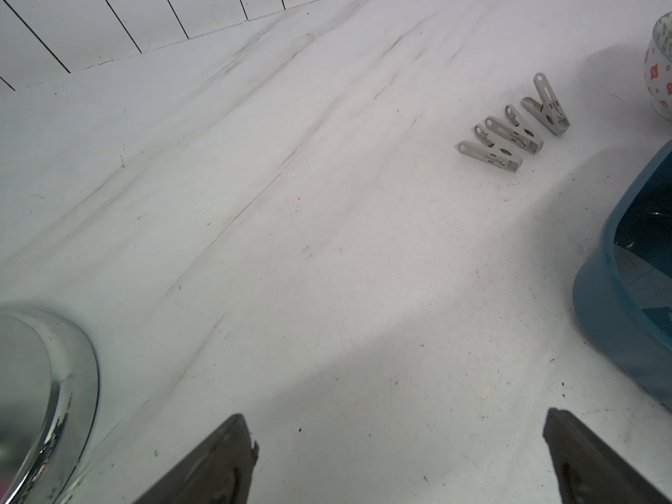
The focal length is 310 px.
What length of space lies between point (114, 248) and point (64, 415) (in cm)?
11.0

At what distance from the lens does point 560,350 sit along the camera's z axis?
0.594ft

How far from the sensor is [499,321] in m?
0.196

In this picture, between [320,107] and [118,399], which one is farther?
[320,107]

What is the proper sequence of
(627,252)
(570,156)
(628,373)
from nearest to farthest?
(628,373), (627,252), (570,156)

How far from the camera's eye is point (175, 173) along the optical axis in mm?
300

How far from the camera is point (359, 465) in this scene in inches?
6.99

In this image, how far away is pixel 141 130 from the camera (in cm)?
33.2

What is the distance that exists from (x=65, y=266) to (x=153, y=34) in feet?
0.950

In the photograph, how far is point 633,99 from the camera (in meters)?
0.260

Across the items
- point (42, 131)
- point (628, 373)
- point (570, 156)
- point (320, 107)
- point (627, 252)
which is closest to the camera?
point (628, 373)

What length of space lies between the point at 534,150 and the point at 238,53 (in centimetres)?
33.3

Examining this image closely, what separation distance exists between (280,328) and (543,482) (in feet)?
0.583

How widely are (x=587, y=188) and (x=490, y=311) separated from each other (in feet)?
0.452

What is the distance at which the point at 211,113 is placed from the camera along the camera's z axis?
0.331 metres

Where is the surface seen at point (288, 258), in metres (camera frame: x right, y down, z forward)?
(-0.032, 0.005, 0.243)

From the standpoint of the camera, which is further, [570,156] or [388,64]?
[388,64]

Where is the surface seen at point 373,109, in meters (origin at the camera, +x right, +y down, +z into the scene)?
(0.040, -0.131, 0.303)

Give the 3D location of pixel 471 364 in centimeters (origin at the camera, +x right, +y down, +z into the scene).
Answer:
(8.8, 6.8, 18.8)

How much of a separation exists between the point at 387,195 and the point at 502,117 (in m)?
0.141

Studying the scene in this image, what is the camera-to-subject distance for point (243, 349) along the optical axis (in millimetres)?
218

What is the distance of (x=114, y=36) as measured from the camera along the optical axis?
40.4 cm

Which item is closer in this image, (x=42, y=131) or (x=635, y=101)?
(x=635, y=101)
